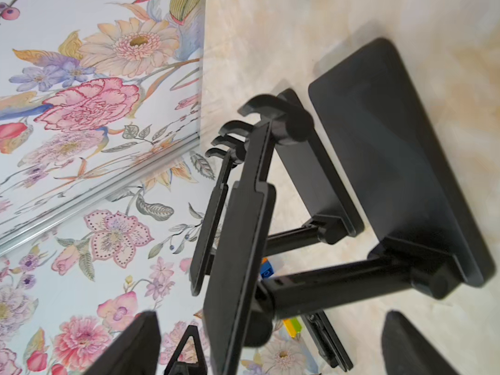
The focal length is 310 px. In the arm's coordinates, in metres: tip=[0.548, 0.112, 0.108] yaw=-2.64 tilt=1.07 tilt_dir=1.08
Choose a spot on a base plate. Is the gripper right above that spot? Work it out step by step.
Base plate: pixel (364, 96)
Spot straight below the gripper: (469, 181)
Gap right in the image ≈ -0.054 m
Gap up in the image ≈ 0.004 m
Image right, in the arm's axes = (cos(yaw), sin(yaw)) = (cos(-2.64), sin(-2.64)) = (-0.877, -0.481)
Image up, in the arm's axes = (-sin(yaw), cos(yaw)) = (0.481, -0.877)
Move = gap right × image right + gap up × image up = -0.054 × (-0.877, -0.481) + 0.004 × (0.481, -0.877) = (0.049, 0.022) m
New position = tip + move = (0.548, 0.112) + (0.049, 0.022) = (0.597, 0.134) m
Length of the move = √(0.049² + 0.022²) = 0.054 m
Lined up (within 0.02 m)? 0.054 ≥ 0.02, so no
